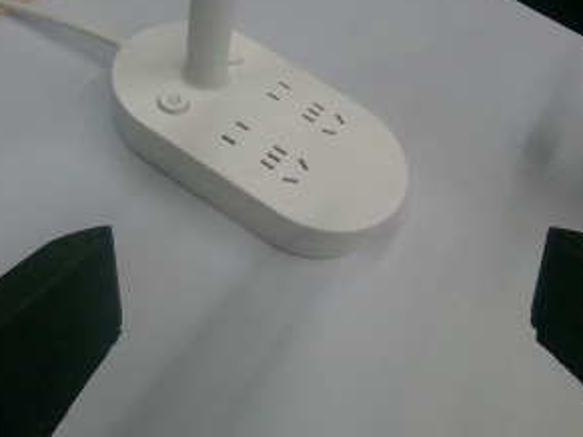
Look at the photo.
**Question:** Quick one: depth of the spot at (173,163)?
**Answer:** 0.227m

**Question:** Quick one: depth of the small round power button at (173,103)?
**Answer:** 0.225m

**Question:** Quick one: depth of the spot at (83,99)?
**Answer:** 0.252m

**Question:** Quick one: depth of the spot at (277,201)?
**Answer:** 0.213m

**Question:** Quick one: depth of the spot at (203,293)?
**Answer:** 0.211m

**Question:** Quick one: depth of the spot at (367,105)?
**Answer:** 0.311m

